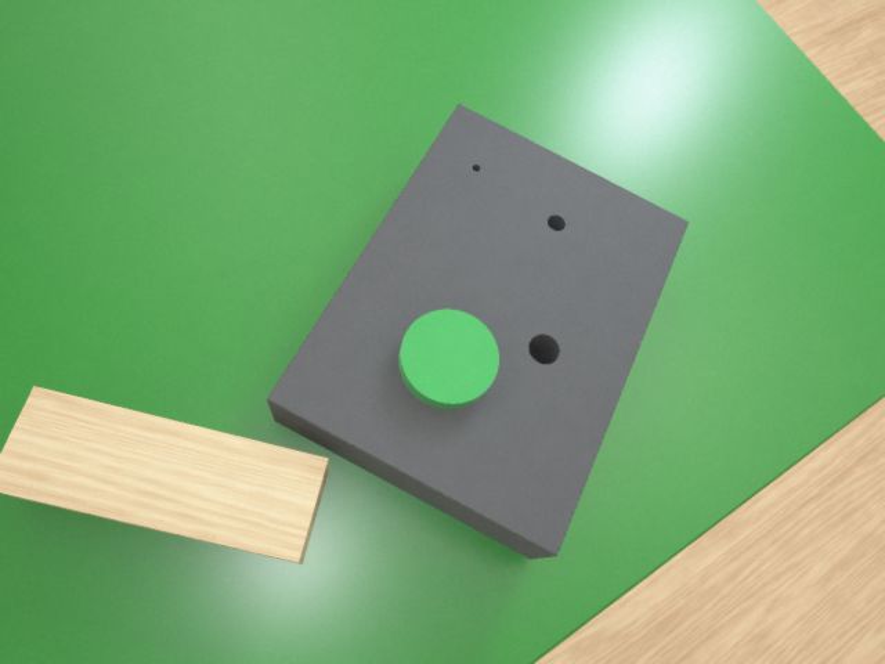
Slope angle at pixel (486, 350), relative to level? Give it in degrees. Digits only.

0

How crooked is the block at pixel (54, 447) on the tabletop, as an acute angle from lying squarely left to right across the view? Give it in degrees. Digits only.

12

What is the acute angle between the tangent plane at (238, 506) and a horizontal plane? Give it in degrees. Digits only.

0

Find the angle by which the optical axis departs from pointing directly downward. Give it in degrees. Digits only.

23

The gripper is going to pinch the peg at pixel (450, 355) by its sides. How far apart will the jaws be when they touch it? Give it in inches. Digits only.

2

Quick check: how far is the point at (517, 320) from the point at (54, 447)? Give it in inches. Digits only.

9

